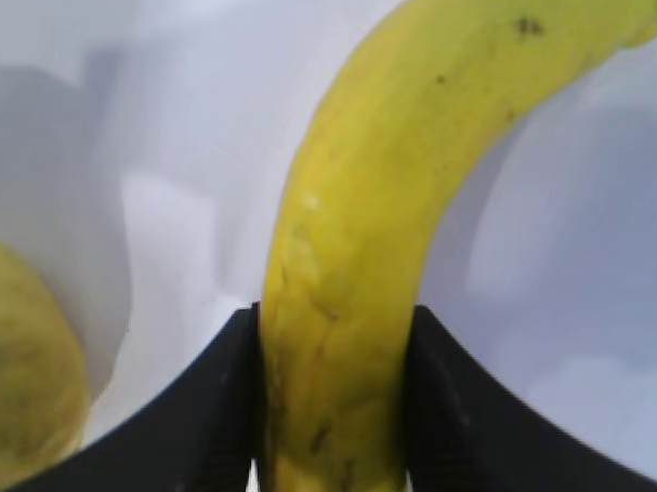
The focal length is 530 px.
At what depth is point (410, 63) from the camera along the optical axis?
0.09 m

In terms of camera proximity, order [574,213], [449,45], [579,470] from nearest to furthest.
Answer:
[579,470] < [449,45] < [574,213]

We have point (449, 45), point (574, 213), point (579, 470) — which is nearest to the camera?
point (579, 470)

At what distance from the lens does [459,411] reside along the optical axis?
78 millimetres

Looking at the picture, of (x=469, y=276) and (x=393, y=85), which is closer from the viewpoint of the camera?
(x=393, y=85)

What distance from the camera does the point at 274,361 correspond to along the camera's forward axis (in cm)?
9.8

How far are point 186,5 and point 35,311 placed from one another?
0.08 m

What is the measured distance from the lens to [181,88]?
0.13 metres

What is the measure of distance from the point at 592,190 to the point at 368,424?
79 millimetres

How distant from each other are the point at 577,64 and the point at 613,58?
0.03 meters

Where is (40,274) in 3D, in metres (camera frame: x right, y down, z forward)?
(-0.074, 0.007, 0.138)

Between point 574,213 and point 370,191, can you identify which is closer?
point 370,191

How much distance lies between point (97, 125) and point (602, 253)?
129 millimetres

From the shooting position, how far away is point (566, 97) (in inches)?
4.95

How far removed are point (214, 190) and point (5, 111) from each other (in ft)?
0.18

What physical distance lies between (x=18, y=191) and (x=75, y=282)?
2.7 cm

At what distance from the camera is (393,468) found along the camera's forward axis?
0.10 metres

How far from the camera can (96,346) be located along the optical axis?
14.1 centimetres

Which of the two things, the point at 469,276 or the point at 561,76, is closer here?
the point at 561,76

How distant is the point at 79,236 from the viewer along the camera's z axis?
13.7 cm

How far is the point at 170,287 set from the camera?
0.14 meters

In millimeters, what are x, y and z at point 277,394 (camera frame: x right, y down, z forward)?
(-9, 27, 98)

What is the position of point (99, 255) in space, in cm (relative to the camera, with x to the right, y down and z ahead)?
(-5.9, 0.2, 13.8)
